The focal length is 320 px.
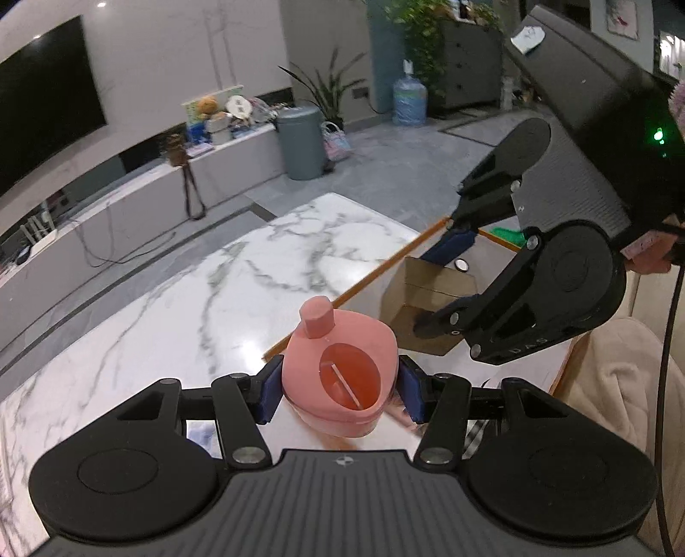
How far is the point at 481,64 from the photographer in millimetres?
2426

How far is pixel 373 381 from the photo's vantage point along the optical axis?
0.132m

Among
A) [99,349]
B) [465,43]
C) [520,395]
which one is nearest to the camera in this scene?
[520,395]

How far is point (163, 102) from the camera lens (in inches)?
54.15

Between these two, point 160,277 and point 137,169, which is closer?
point 160,277

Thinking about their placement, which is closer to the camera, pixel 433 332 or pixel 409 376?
pixel 409 376

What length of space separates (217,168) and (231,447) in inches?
71.38

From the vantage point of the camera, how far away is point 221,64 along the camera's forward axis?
1.465 metres

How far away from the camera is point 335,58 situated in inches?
73.95

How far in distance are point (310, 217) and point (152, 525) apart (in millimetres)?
656

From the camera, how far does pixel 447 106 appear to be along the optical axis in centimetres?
246.5

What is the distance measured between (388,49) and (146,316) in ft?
8.765

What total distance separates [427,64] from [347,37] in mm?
767

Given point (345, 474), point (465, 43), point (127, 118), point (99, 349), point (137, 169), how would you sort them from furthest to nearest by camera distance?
1. point (465, 43)
2. point (137, 169)
3. point (127, 118)
4. point (99, 349)
5. point (345, 474)

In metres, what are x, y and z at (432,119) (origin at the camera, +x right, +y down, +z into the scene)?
(0.815, -1.515, 2.555)

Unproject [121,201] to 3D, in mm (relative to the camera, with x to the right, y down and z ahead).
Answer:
(-1137, -430, 1308)

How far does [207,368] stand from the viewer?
40.7 centimetres

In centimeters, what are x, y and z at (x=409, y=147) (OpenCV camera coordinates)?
(45.6, -95.4, 203.8)

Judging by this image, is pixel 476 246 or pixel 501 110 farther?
pixel 501 110

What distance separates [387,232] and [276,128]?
143.0cm

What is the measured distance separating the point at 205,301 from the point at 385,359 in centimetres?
45.3

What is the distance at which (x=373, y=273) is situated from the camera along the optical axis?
1.105 feet

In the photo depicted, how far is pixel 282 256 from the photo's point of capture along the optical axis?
571mm
